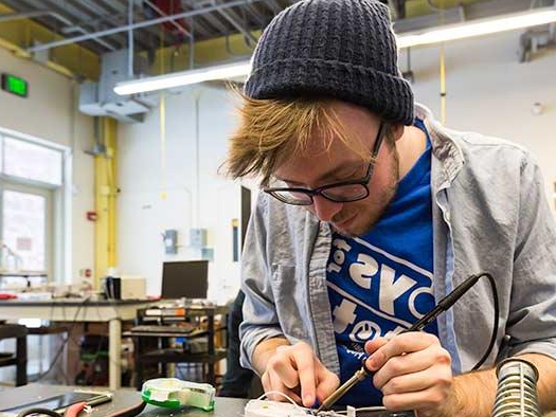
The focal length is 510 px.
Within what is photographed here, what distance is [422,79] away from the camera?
219 inches

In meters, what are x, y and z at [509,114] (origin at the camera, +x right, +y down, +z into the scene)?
(2.35, -0.94, 5.08)

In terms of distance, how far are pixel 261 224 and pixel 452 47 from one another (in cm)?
503

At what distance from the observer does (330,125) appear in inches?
26.5

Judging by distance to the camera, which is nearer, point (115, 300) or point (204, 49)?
point (115, 300)

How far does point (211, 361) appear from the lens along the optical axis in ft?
11.1

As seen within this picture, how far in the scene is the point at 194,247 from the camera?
6.30 m

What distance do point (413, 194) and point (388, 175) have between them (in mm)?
87

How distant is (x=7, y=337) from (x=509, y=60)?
5.00 meters

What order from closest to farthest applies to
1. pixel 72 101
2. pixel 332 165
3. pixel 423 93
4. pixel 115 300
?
pixel 332 165 → pixel 115 300 → pixel 423 93 → pixel 72 101

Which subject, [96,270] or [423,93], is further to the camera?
[96,270]

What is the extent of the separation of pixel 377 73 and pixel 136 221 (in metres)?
6.31

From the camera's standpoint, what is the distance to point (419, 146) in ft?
3.02

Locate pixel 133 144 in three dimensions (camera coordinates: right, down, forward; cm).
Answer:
(-184, -80, 693)

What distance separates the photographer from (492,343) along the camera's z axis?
31.2 inches

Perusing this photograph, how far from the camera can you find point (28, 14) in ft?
16.5

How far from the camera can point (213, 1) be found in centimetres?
532

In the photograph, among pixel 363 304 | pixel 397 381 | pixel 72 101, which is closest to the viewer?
pixel 397 381

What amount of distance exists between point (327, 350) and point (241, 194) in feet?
5.21

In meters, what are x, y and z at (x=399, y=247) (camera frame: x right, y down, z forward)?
(0.22, 0.07, 0.88)

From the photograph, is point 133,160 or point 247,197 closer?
point 247,197

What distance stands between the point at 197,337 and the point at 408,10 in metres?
4.23

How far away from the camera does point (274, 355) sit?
73cm
